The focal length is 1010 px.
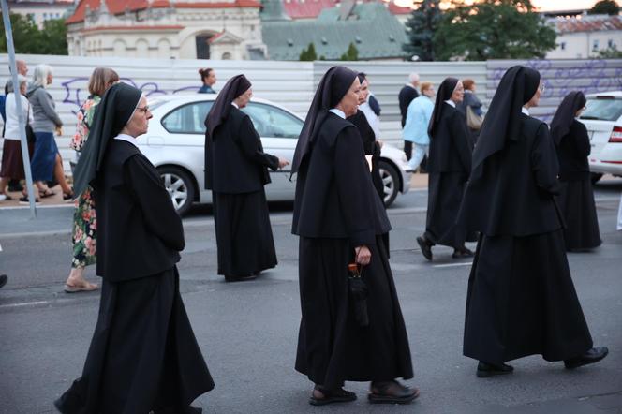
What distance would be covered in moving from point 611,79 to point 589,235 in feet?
46.1

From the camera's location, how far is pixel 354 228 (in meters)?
5.41

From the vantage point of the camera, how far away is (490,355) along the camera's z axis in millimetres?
6043

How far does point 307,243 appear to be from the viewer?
220 inches

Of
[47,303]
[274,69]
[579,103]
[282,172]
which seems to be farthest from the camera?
[274,69]

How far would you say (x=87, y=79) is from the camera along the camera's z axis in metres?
18.3

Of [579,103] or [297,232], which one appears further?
[579,103]

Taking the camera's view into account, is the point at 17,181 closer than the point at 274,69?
Yes

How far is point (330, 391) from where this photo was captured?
5656 millimetres

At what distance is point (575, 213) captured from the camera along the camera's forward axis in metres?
10.8

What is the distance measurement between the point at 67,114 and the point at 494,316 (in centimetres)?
1354

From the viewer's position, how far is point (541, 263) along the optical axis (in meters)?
6.13

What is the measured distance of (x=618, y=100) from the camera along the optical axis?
1620cm

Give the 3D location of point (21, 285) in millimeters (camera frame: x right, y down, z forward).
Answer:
(-2649, 715, 9258)

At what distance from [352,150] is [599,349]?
2210mm

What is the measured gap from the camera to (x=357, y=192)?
542 centimetres

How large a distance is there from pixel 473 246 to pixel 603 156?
489cm

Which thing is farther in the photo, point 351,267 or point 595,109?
point 595,109

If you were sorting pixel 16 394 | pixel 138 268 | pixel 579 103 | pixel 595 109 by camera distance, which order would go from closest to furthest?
1. pixel 138 268
2. pixel 16 394
3. pixel 579 103
4. pixel 595 109

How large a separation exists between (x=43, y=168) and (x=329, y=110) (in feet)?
31.7

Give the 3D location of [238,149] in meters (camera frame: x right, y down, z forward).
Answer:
(-0.65, -0.52, 9.10)

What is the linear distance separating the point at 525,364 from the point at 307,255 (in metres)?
1.79

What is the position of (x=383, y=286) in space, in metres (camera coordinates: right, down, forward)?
(0.39, 0.43, 5.51)
